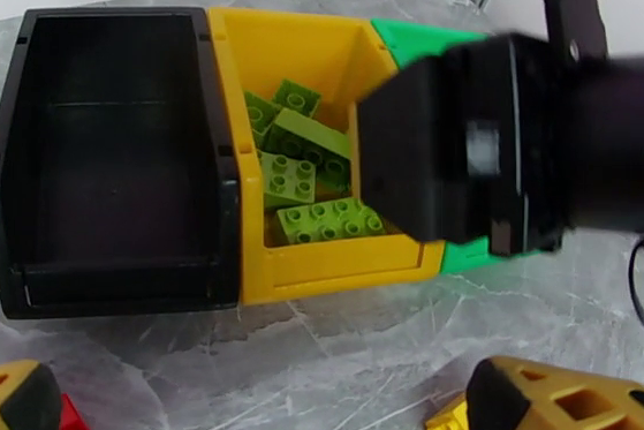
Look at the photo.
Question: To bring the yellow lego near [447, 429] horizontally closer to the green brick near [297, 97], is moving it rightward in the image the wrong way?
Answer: Yes

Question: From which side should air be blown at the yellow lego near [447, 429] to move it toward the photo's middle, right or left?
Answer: Right

